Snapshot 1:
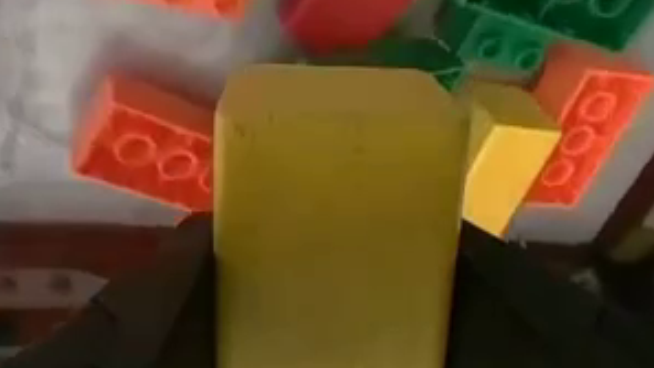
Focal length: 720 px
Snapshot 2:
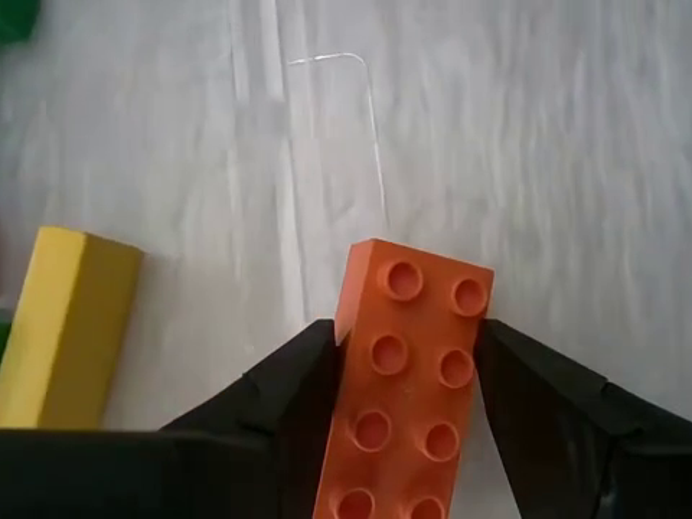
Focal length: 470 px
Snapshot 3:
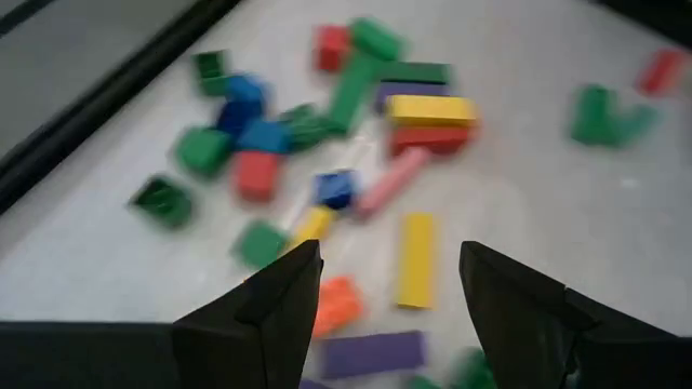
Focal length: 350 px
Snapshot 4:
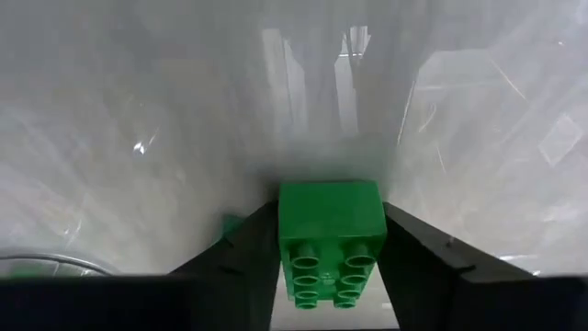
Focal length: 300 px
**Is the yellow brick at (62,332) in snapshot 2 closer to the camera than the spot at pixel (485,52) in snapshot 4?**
no

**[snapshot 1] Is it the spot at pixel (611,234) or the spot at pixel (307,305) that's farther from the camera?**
spot at pixel (611,234)

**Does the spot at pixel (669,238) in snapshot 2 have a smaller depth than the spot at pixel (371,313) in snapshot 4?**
yes

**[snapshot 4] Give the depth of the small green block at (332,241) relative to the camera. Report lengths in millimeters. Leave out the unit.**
89

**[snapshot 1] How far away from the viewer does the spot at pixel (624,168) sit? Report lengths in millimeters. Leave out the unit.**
348

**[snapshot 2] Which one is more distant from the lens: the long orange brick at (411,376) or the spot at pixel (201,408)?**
long orange brick at (411,376)

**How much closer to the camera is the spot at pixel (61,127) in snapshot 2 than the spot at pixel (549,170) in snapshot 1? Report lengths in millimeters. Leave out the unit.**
142

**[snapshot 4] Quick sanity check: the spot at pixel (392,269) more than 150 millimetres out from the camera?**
no

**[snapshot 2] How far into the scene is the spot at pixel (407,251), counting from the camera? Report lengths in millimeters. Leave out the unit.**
103

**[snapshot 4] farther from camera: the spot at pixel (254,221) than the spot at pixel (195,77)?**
yes

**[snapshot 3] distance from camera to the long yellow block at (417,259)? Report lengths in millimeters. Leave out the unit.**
277

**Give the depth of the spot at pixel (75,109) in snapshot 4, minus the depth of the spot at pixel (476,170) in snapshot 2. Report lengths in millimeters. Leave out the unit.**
-62

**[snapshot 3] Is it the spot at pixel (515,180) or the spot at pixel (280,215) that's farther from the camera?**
spot at pixel (515,180)

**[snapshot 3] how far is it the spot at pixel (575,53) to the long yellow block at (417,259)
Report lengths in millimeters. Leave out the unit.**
347

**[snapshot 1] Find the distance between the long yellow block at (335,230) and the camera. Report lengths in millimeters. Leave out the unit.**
90

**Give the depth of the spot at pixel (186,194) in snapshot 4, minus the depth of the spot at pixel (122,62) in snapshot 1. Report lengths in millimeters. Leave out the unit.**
-138

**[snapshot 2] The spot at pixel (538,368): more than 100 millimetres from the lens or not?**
no

